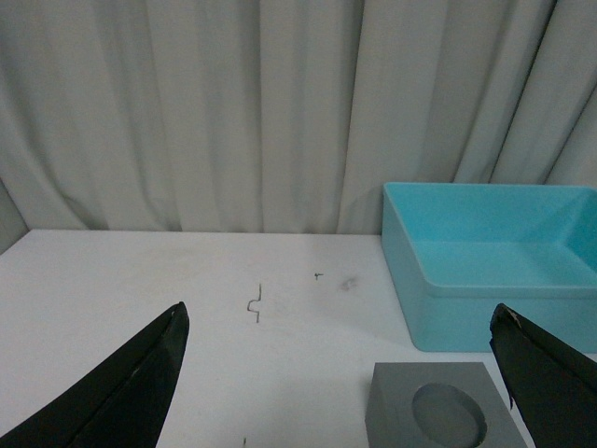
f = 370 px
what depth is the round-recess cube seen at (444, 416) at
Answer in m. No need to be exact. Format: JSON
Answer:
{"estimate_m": 0.27}
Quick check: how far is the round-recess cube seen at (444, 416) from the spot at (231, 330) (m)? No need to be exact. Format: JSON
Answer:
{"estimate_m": 0.25}
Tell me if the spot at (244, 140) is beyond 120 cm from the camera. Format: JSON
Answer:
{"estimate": false}
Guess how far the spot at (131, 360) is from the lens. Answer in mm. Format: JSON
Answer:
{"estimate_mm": 76}
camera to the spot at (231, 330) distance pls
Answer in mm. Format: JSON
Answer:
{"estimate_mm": 436}
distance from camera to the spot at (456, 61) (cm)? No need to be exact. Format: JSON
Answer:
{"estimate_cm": 46}
